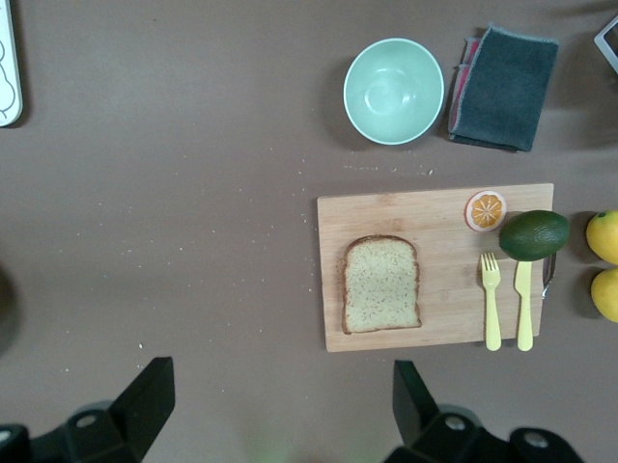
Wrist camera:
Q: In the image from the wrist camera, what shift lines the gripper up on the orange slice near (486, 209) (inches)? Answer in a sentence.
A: 10.1 inches right and 2.0 inches up should do it.
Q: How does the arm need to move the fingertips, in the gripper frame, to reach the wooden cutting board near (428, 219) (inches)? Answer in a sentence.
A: Go 7.0 inches right, 1.4 inches up and 14.3 inches forward.
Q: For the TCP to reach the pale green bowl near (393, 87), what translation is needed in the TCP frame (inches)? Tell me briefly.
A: About 4.7 inches right, 8.2 inches up and 13.4 inches forward.
